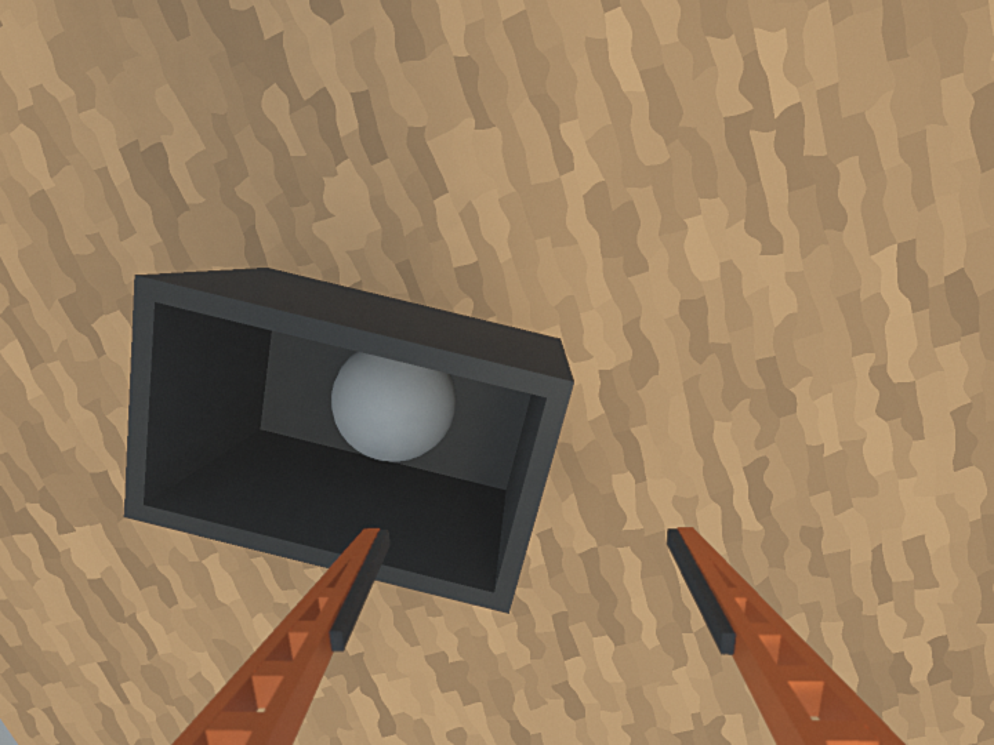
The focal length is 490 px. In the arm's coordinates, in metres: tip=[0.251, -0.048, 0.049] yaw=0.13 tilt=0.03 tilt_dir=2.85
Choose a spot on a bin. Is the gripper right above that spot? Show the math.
Bin: pixel (280, 447)
Where the gripper would land: (529, 388)
Error right in the picture ≈ -0.130 m
Error up in the picture ≈ -0.026 m
Picture right, in the arm's axes = (cos(yaw), sin(yaw)) = (cos(0.13), sin(0.13)) = (0.992, 0.130)
Picture up, in the arm's axes = (-sin(yaw), cos(yaw)) = (-0.130, 0.992)
Move = error right × picture right + error up × picture up = -0.130 × (0.992, 0.130) + (-0.026) × (-0.130, 0.992) = (-0.126, -0.043) m
Target = tip + move = (0.251, -0.048) + (-0.126, -0.043) = (0.125, -0.091) m
Distance to move = √((-0.126)² + (-0.043)²) = 0.133 m
Lined up (within 0.02 m)? 0.133 ≥ 0.02, so no
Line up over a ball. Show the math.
Ball: pixel (392, 407)
Where the gripper would land: (529, 388)
Error right in the picture ≈ -0.055 m
Error up in the picture ≈ 0.008 m (as if seen from straight overhead; perspective puts the point's pixel below the landing spot)
Picture right, in the arm's axes = (cos(yaw), sin(yaw)) = (cos(0.13), sin(0.13)) = (0.992, 0.130)
Picture up, in the arm's axes = (-sin(yaw), cos(yaw)) = (-0.130, 0.992)
Move = error right × picture right + error up × picture up = -0.055 × (0.992, 0.130) + 0.008 × (-0.130, 0.992) = (-0.056, 0.001) m
Target = tip + move = (0.251, -0.048) + (-0.056, 0.001) = (0.195, -0.047) m
Distance to move = √((-0.056)² + 0.001²) = 0.056 m
Already lined up (within 0.02 m)? 0.056 ≥ 0.02, so no
